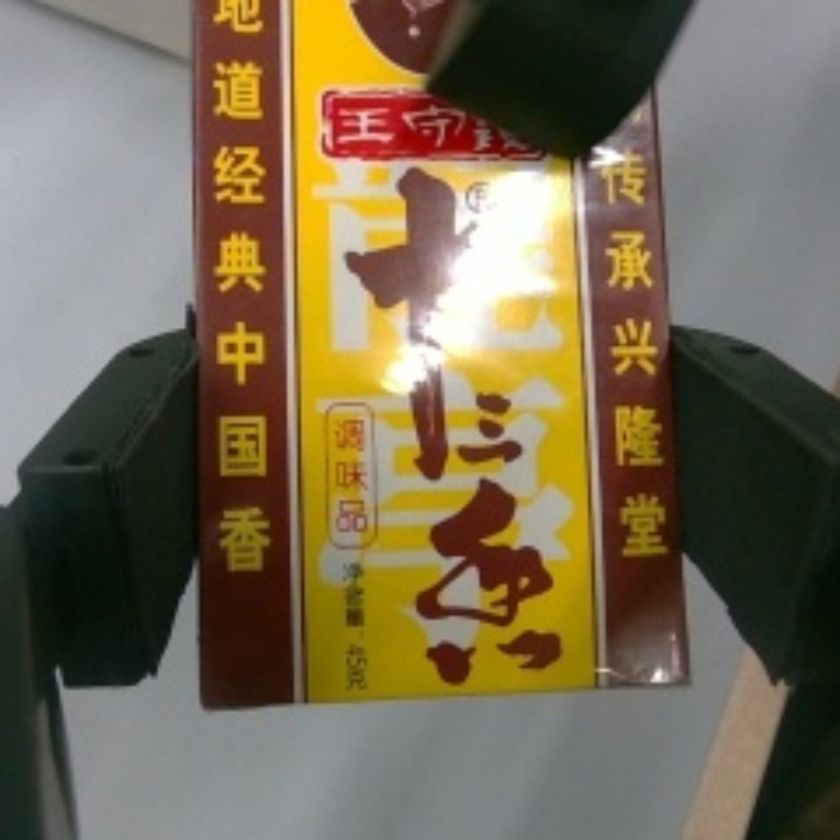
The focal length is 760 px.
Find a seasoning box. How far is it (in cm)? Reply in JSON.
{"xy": [439, 502], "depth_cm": 8.3}
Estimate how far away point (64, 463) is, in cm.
6.4
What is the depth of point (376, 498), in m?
0.082
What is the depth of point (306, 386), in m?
0.082
